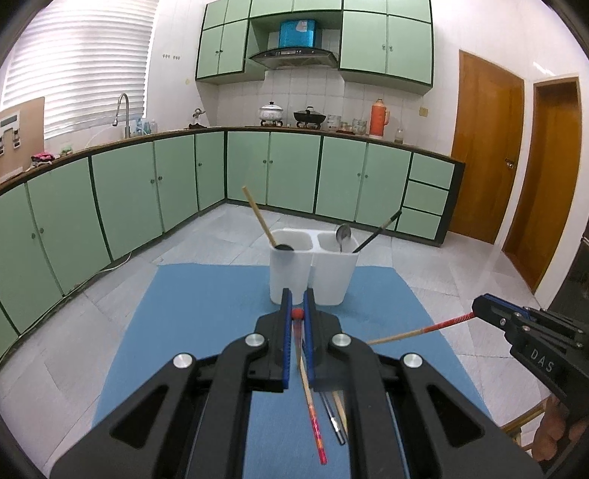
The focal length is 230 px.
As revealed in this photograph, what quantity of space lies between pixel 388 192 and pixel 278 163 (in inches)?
38.09

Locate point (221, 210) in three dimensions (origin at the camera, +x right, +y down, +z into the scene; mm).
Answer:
(-697, -279, 2130)

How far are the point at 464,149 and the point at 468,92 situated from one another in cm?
62.9

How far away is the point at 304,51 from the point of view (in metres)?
1.493

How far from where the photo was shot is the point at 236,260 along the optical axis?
4.667ft

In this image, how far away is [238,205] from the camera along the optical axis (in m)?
2.276

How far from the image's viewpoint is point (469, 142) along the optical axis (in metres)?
1.686

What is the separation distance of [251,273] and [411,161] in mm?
1613

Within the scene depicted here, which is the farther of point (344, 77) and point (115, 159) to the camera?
point (344, 77)

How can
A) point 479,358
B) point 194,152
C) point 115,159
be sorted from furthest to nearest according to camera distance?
point 194,152 > point 115,159 > point 479,358

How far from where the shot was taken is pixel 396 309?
16.33 inches

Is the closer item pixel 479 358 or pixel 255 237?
pixel 479 358

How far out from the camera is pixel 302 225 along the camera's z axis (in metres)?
1.951

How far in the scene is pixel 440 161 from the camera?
1.469 metres

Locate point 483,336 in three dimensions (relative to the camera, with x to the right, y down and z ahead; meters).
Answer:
(1.050, 0.541, 0.877)

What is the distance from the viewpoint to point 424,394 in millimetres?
47

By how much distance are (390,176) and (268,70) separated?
178.3 centimetres

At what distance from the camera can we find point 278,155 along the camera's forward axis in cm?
192.1

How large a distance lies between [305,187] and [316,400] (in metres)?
1.847

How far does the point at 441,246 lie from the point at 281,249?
6.545 ft

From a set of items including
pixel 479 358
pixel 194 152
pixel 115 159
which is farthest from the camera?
pixel 194 152

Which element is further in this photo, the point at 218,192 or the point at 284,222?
the point at 218,192

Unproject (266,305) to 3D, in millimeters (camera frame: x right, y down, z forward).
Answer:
(-52, 121, 409)
